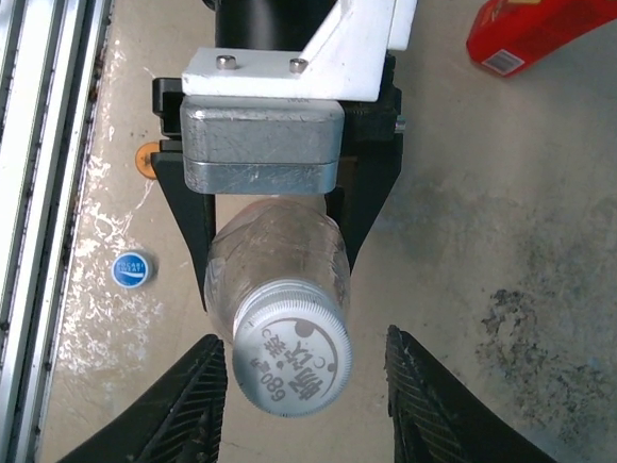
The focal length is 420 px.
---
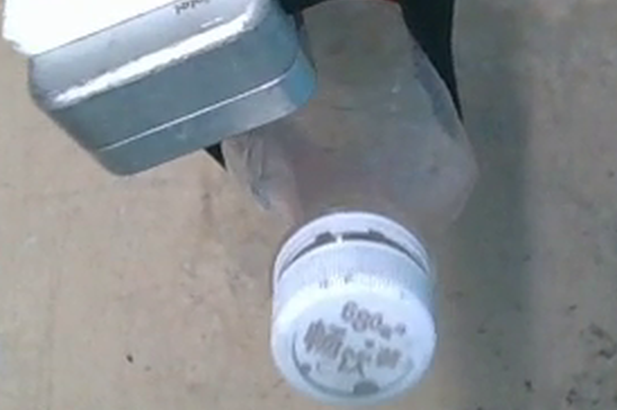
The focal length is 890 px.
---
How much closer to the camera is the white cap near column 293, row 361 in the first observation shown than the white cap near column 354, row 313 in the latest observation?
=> 57 mm
